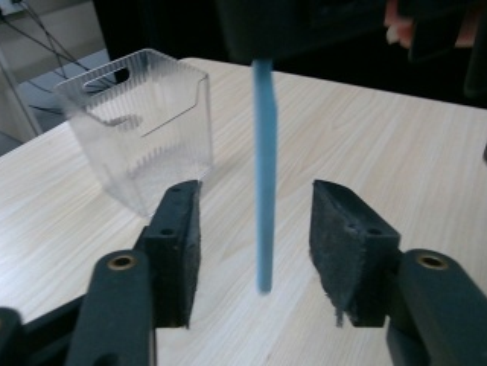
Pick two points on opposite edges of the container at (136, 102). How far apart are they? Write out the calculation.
Actual size ≈ 12.3 cm
Opposite edges: (86, 157), (208, 105)
Size in the image = √((208 - 86)² + (157 - 105)²) = 133 px
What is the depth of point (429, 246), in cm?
26.7
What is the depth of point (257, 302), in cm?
24.0
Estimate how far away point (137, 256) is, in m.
0.072
